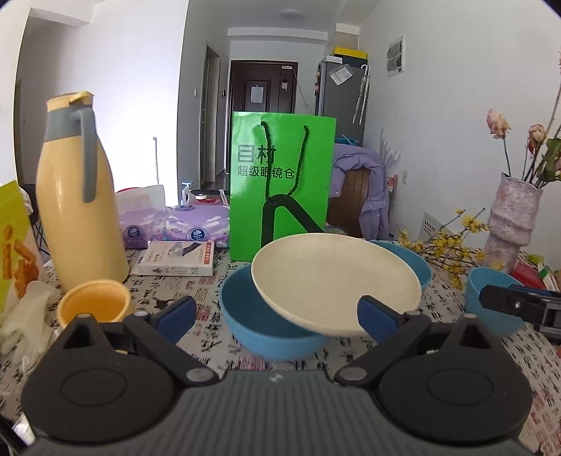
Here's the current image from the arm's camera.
| the cream round plate at (333, 277) / the spot at pixel (373, 230) distance (centimeters) | 86 |
| nearest pick (the cream round plate at (333, 277), the spot at pixel (128, 123)) | cream round plate at (333, 277) |
| depth at the spot at pixel (456, 170) (centimeters) | 113 |
